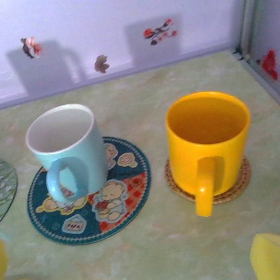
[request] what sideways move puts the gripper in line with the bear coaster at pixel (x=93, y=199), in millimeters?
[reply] That's 42mm to the left.
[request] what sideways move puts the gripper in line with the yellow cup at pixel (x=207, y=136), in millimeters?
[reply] That's 99mm to the right.
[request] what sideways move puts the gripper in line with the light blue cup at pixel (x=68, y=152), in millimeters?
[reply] That's 59mm to the left.
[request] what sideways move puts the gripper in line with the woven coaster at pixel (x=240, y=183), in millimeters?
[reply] That's 140mm to the right.
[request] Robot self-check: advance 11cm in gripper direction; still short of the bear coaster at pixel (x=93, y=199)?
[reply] Yep
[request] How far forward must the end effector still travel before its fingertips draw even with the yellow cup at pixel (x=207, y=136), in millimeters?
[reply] The yellow cup at pixel (x=207, y=136): 208mm.
